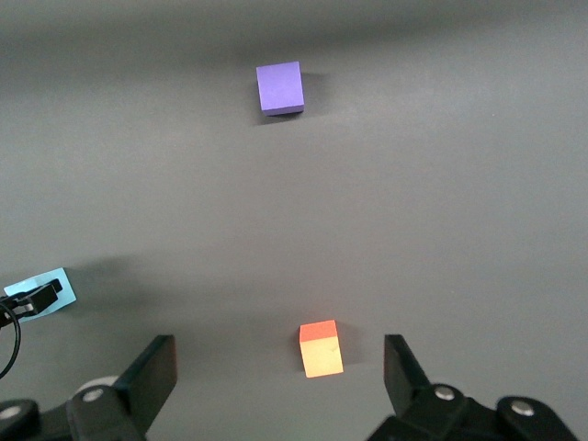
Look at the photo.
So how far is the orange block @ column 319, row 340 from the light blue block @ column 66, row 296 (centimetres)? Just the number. 43.7
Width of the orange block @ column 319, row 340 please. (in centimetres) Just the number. 5.9
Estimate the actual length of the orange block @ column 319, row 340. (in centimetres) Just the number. 8.5
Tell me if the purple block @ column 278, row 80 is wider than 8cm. nope
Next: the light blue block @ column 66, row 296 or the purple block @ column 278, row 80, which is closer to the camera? purple block
